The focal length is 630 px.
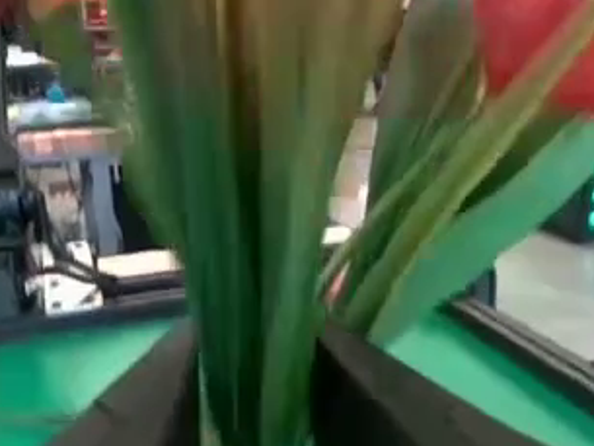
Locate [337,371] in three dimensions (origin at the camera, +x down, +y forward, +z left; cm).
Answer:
(2.0, 8.7, -0.5)

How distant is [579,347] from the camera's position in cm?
223.6

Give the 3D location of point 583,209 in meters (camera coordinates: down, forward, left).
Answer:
(-0.057, 3.142, -1.279)

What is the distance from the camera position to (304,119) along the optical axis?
0.088m

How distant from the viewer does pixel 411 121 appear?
11.0cm

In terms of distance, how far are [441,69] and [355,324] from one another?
0.044 metres

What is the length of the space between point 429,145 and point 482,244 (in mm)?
21

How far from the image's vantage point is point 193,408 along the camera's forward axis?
0.081 metres

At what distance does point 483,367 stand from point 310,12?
1.426 ft

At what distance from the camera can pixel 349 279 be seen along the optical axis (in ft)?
0.363

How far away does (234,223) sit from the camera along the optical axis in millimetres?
89

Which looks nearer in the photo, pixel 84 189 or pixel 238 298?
pixel 238 298

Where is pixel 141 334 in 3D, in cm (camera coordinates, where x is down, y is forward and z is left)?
(9.5, 52.0, 13.3)

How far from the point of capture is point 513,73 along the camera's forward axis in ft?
0.348

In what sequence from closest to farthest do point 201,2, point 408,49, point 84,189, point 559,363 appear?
point 201,2 → point 408,49 → point 559,363 → point 84,189

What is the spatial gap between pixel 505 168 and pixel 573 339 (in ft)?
7.775

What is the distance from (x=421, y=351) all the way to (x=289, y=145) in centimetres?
43.5

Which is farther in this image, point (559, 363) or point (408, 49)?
point (559, 363)

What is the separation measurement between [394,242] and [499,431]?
0.045 meters

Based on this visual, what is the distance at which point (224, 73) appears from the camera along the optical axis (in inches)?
3.29

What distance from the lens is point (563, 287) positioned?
8.885 feet

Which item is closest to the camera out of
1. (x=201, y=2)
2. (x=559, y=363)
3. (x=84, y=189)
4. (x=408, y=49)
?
(x=201, y=2)
